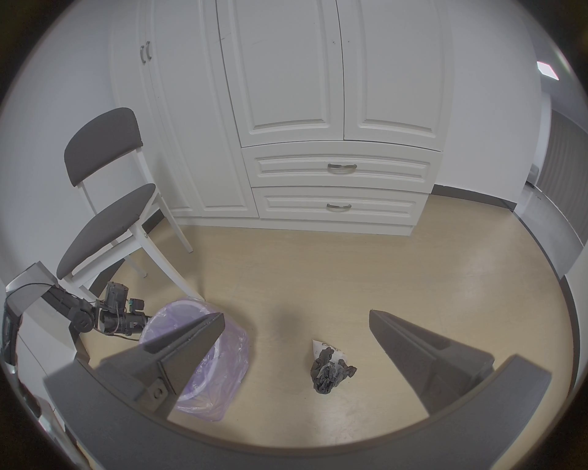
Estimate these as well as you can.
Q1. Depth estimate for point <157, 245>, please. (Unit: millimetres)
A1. 880 mm

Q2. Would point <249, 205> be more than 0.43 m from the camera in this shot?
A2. Yes

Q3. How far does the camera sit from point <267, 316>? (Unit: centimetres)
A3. 52.1 cm

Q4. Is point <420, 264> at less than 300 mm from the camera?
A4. No

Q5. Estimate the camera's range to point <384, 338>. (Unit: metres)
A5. 0.071 m

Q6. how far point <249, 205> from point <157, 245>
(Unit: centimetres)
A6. 74.7 cm

